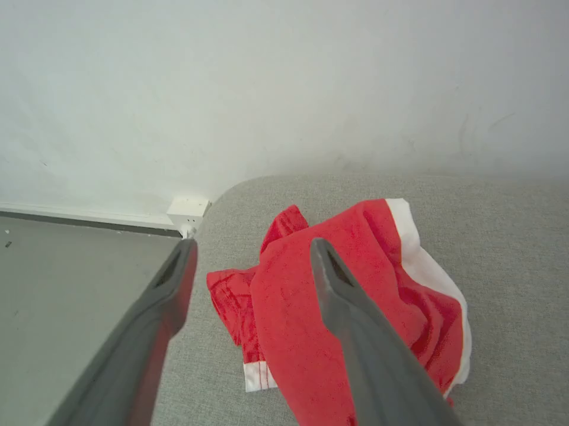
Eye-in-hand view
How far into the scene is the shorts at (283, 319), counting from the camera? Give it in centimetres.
20.5 cm
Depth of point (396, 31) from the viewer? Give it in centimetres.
30.3 cm
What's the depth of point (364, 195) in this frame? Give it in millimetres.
344 mm
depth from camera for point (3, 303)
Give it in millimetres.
763 mm
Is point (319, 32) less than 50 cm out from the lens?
Yes
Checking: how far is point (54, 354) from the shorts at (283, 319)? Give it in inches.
29.7 in
